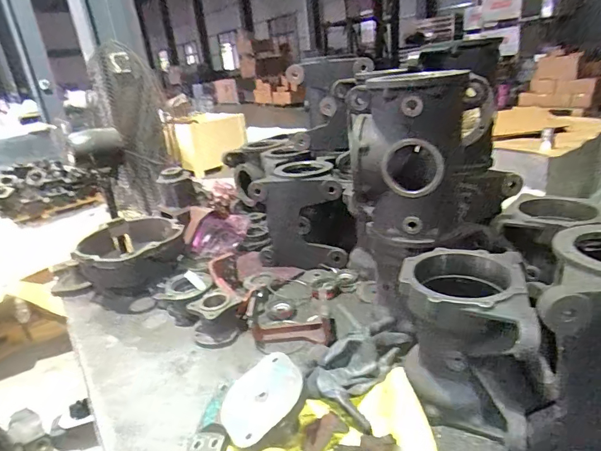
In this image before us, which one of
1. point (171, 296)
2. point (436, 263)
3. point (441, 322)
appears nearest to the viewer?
point (441, 322)

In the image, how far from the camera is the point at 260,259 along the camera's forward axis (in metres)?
1.198

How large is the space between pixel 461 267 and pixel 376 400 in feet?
0.835

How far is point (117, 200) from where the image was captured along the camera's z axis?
159.2 cm

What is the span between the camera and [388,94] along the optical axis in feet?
2.145

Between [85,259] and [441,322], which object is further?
[85,259]

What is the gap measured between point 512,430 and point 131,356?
0.723 m

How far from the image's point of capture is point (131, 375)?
82.9cm

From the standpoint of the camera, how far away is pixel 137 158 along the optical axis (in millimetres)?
1593

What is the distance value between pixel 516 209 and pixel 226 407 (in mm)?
656

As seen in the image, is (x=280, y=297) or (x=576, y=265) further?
(x=280, y=297)

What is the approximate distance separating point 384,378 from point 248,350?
0.991 ft

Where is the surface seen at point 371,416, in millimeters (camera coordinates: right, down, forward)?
(110, 296, 640)

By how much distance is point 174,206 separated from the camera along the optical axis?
1.317 meters

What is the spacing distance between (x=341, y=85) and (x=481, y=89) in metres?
0.395

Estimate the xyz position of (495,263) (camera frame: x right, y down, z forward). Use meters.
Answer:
(0.301, 0.058, 0.638)

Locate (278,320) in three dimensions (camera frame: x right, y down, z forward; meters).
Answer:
(-0.049, 0.214, 0.933)

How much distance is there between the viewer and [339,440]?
62.3 cm

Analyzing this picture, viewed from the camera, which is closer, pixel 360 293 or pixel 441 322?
pixel 441 322

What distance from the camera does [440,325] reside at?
1.933ft

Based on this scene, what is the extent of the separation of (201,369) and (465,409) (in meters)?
0.489

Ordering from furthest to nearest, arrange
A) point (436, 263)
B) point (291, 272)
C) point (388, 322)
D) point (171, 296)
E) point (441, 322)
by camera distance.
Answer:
point (291, 272) > point (171, 296) > point (388, 322) > point (436, 263) > point (441, 322)

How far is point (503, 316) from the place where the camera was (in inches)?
20.71
